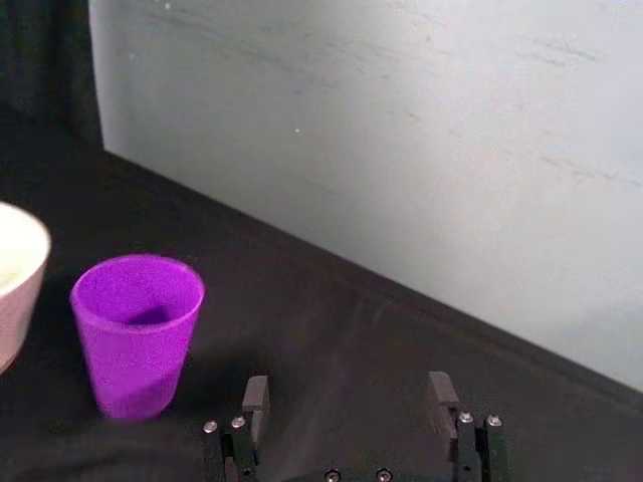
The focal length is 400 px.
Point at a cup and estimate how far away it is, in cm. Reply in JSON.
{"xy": [136, 332], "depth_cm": 18.4}
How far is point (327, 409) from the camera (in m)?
0.278
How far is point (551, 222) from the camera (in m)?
0.628
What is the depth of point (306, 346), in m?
0.325
